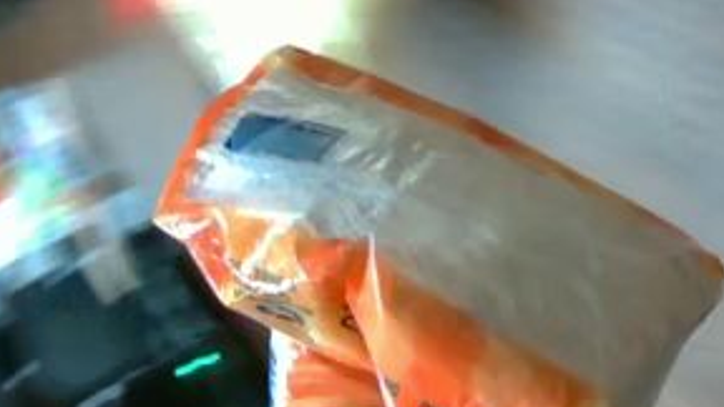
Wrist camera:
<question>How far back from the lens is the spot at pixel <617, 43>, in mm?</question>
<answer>131 millimetres</answer>
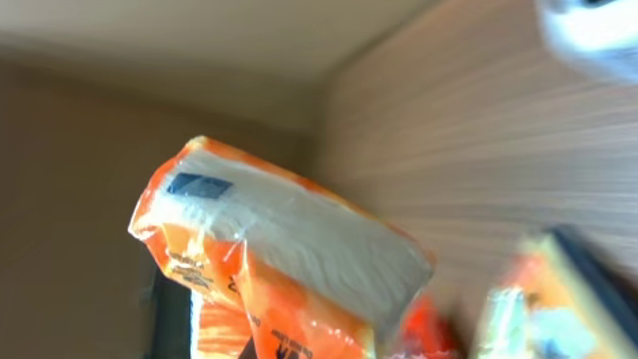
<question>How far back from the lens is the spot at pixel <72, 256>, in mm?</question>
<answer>882 millimetres</answer>
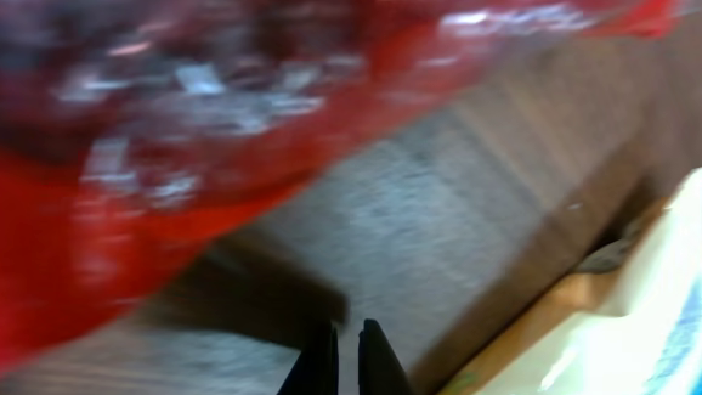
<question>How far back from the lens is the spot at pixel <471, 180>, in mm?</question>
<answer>99 millimetres</answer>
